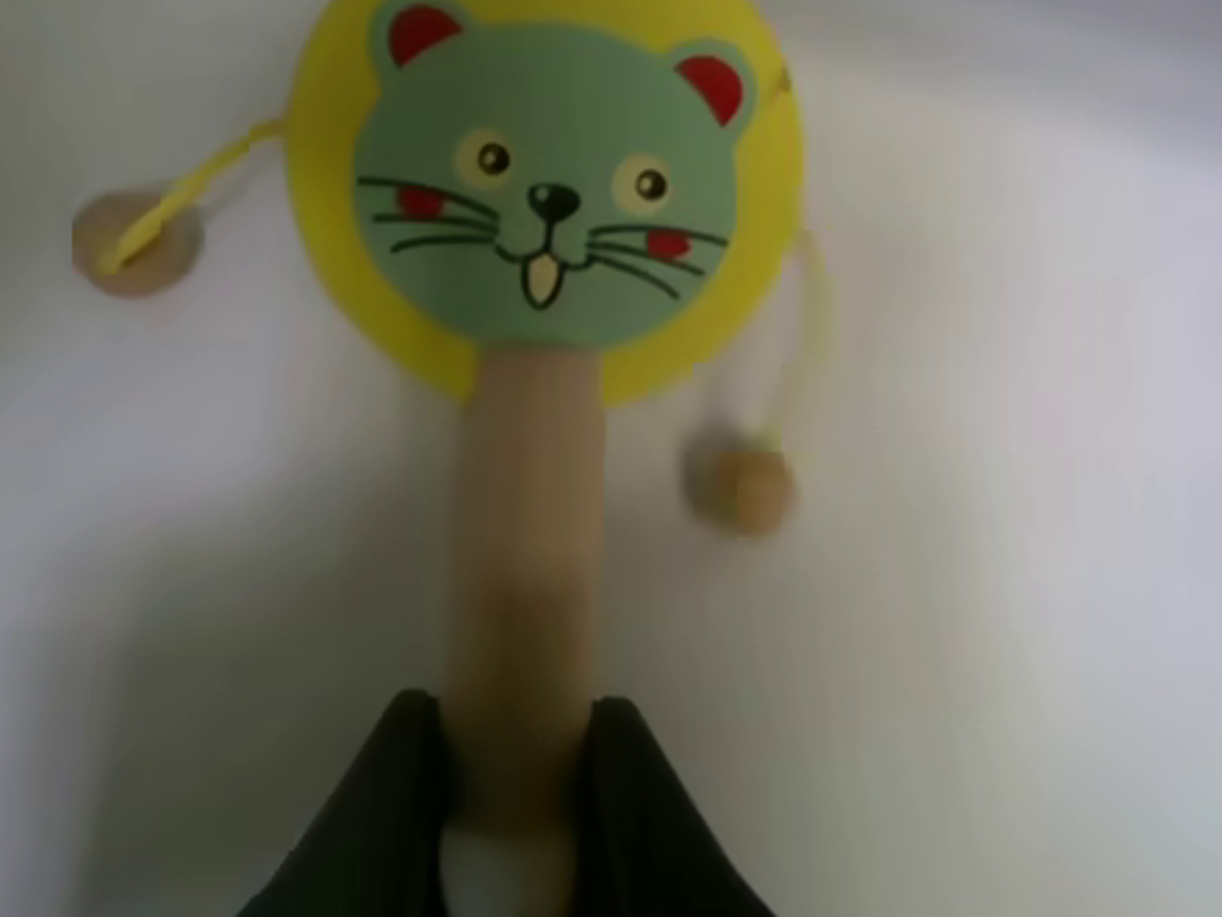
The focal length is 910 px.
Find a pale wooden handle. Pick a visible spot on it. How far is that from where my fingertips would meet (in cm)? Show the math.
Where the fingertips would meet: at (513, 706), depth ≈ 9.9 cm
Pale wooden handle: at (519, 691), depth ≈ 8.9 cm
Ahead = object depth - fingertip depth = 8.9 - 9.9 = -1.0 cm
Right of the fingertips ≈ 0.1 cm
Down from the fingertips ≈ -0.5 cm
Straight-line distance = √(ahead² + right² + down²) = √((-1.0)² + 0.1² + (-0.5)²) = 1.1 cm
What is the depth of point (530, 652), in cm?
9.0
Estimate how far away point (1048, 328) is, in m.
0.155
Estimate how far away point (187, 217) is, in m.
0.125
